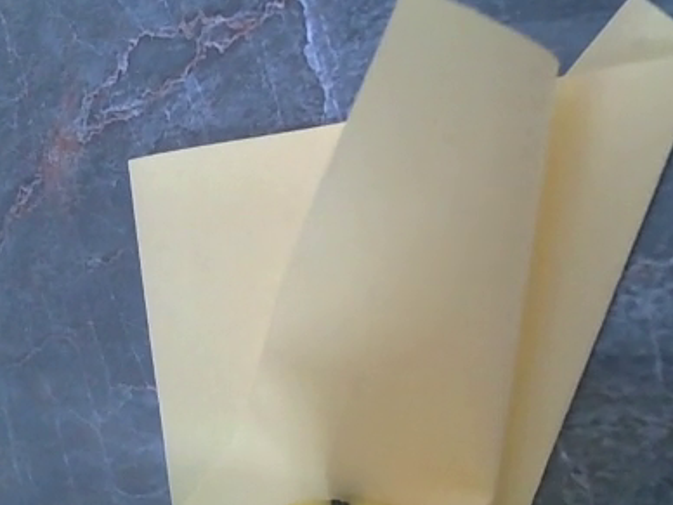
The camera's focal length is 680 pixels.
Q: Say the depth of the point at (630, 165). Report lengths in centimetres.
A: 6.7
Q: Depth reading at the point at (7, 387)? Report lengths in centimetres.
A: 14.9
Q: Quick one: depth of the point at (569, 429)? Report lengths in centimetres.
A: 7.4
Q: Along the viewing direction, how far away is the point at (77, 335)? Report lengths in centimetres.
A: 13.0
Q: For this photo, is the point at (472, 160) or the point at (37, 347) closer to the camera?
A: point at (472, 160)
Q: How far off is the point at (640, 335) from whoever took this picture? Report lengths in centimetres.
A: 6.9
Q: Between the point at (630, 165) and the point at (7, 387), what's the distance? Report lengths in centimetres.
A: 13.6
